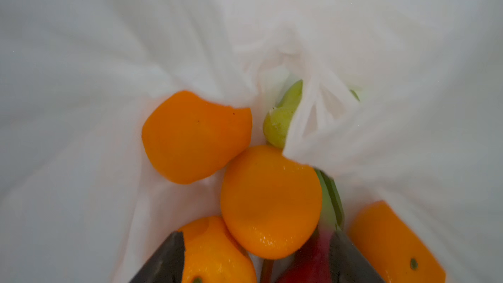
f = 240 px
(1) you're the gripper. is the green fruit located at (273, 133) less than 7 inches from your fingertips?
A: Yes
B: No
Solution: A
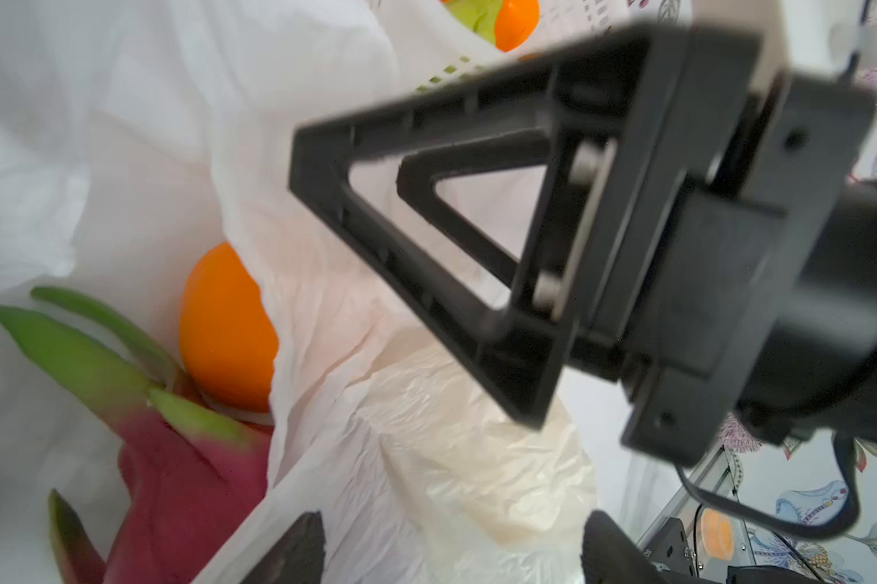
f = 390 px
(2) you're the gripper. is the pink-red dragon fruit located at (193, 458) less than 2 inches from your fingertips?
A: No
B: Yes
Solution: A
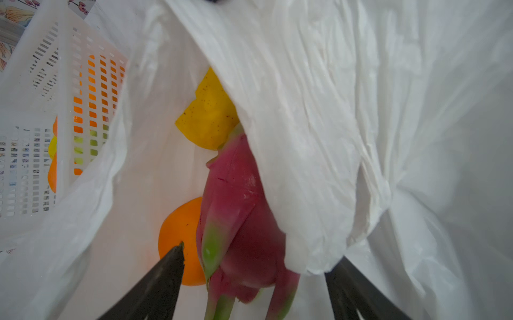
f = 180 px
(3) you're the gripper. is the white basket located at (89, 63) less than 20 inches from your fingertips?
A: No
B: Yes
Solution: B
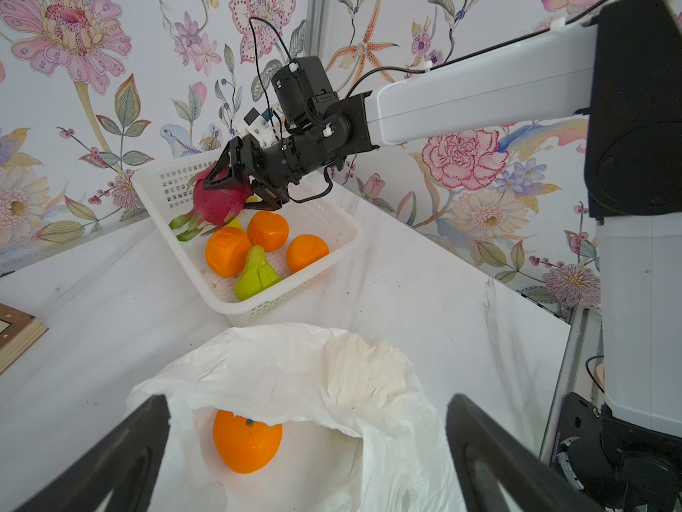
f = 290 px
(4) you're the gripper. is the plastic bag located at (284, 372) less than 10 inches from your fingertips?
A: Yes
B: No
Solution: A
